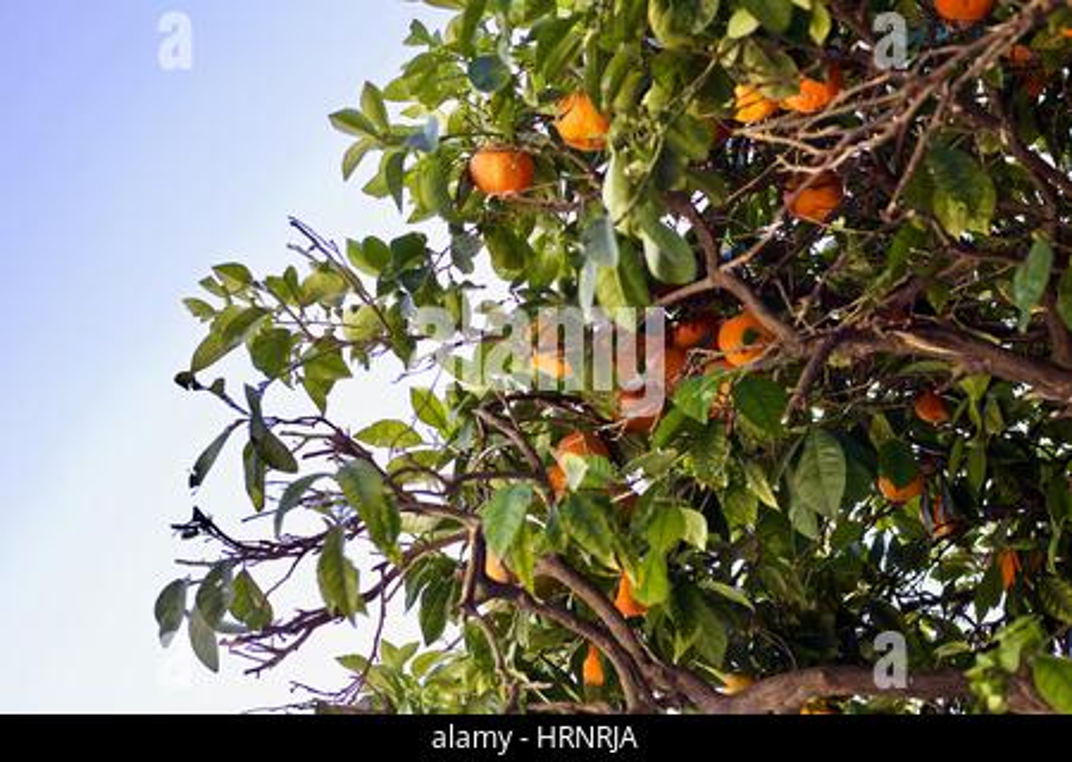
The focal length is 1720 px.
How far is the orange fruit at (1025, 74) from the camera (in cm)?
161.1
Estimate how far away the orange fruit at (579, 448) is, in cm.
162.6
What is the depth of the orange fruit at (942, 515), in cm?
187.1
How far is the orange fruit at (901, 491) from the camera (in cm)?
174.3
